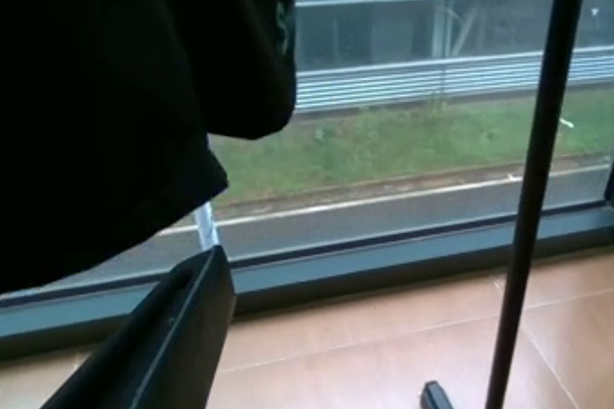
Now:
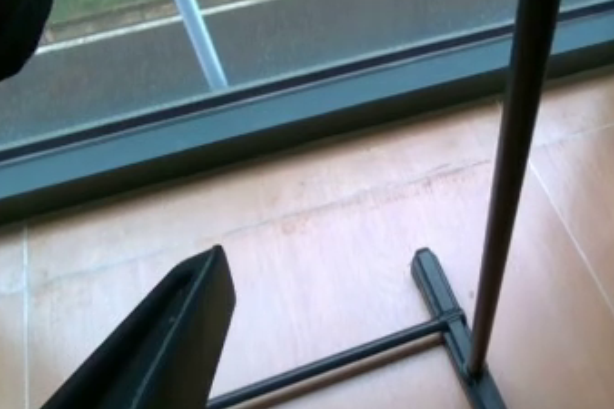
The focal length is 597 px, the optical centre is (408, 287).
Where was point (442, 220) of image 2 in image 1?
[446, 363]
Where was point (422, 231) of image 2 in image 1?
[429, 370]
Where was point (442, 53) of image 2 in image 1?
[445, 235]
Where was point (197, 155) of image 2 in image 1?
[237, 301]
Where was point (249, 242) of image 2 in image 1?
[278, 374]
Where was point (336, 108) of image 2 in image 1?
[358, 270]
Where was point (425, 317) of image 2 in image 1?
out of view
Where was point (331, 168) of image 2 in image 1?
[350, 318]
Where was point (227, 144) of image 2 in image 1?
[265, 293]
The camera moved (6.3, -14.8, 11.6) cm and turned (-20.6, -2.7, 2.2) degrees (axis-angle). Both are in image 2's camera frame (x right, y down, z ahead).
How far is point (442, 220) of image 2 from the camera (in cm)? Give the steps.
Match in image 1: (446, 363)
Lens distortion: small
Without the rotation = (446, 363) rotated by (20.6, 2.7, -2.2) degrees = (474, 143)
Disparity in y = 143 − 220 = -77 px
Pixels from centre = 143 − 287 = -144 px
Depth = (focal length × move down − pixels from centre × move ahead) ÷ disparity = (597 × (-14.8) − (-144) × 11.6) ÷ (-77) = (-8835.6 − (-1670.4)) ÷ (-77) = -7165.2 ÷ (-77) = 93.1 cm
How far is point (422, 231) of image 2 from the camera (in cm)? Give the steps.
Match in image 1: (429, 370)
Lens distortion: small
Without the rotation = (429, 370) rotated by (20.6, 2.7, -2.2) degrees = (457, 151)
Disparity in y = 151 − 231 = -80 px
Pixels from centre = 151 − 287 = -136 px
Depth = (focal length × move down − pixels from centre × move ahead) ÷ disparity = (597 × (-14.8) − (-136) × 11.6) ÷ (-80) = (-8835.6 − (-1577.6)) ÷ (-80) = -7258 ÷ (-80) = 90.7 cm
